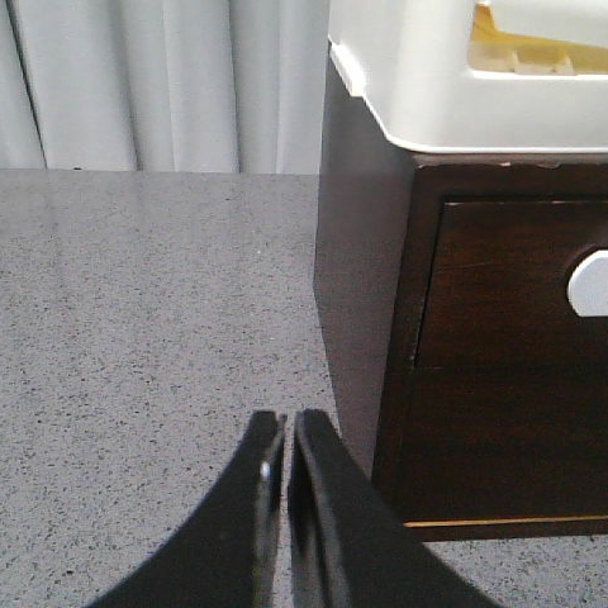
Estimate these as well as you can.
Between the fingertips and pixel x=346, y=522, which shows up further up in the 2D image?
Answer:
The fingertips.
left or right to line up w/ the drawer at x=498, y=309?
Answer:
Right.
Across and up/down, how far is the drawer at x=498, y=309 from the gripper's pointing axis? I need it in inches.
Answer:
Right by 3.4 inches / down by 1.1 inches.
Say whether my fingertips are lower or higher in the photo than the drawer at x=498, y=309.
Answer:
Lower.
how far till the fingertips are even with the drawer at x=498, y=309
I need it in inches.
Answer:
5.3 inches.
